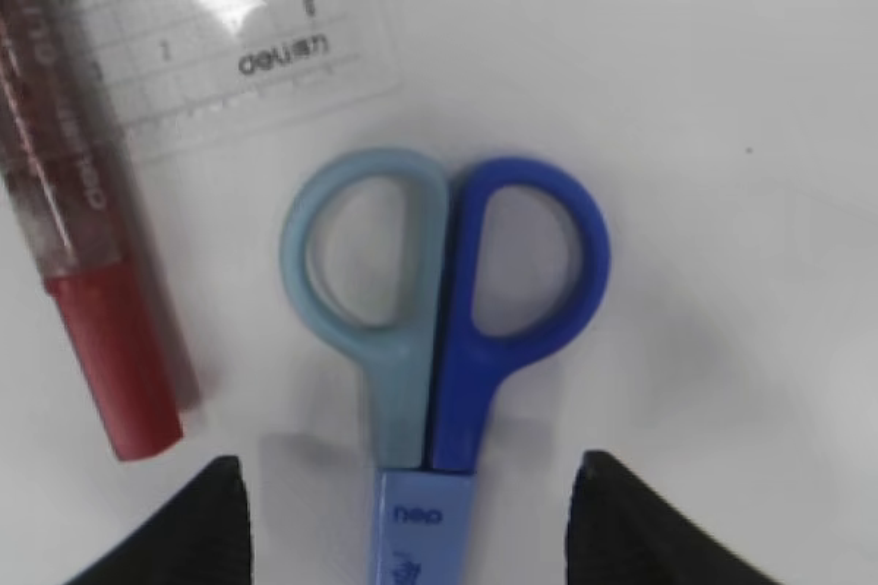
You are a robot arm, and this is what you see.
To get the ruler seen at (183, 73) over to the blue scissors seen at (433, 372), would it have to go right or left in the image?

right

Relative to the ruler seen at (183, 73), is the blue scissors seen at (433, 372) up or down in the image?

down

